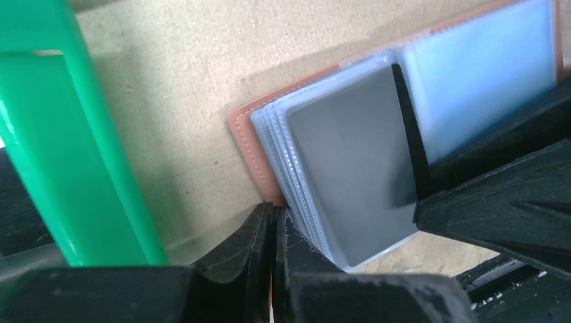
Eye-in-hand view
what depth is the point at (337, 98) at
12.2 cm

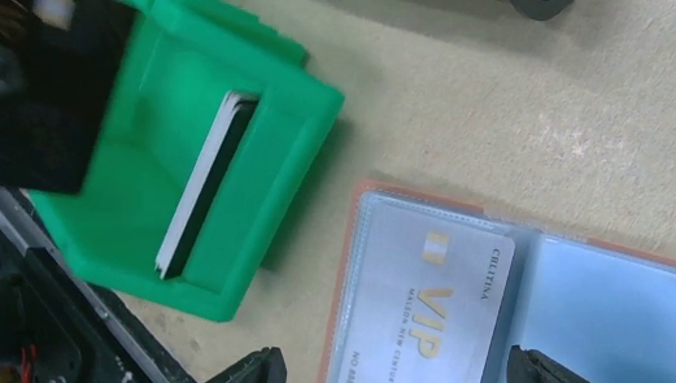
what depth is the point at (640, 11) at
17.7 cm

